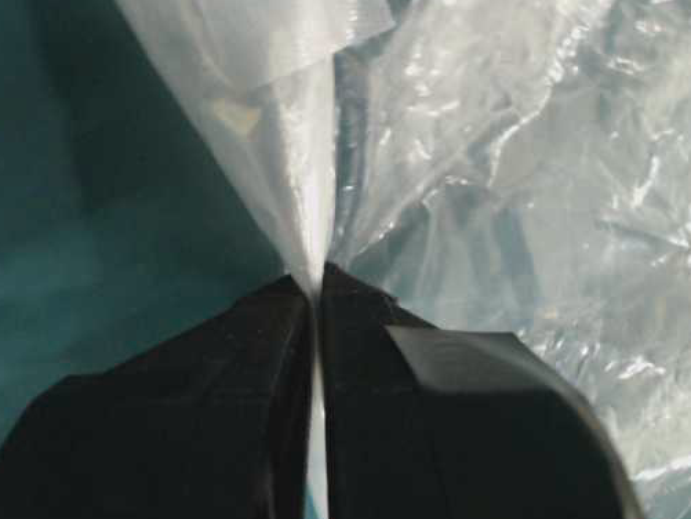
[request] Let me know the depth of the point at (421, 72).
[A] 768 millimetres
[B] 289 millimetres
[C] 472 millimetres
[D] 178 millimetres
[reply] D
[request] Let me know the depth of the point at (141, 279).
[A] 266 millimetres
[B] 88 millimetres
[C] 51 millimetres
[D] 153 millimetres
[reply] D
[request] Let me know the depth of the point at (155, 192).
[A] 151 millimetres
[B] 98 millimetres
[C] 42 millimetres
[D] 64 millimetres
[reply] A
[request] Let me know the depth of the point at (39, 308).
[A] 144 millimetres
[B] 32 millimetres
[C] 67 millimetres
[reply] A
